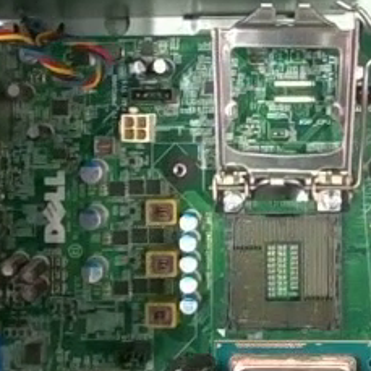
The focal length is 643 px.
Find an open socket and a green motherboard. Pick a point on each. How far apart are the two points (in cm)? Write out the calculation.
Open socket: pixel (286, 274), depth ≈ 23.3 cm
Green motherboard: pixel (88, 268), depth ≈ 22.7 cm
Offset across the image ≈ 7.0 cm
Depth offset = 23.3 - 22.7 = 0.6 cm
Straight-line distance = sqrt(offset across the image^2 + depth offset^2) = sqrt(7.0^2 + 0.6^2) = 7.0 cm
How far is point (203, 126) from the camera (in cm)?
23.6
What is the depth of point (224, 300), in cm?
23.4
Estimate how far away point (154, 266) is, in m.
0.230
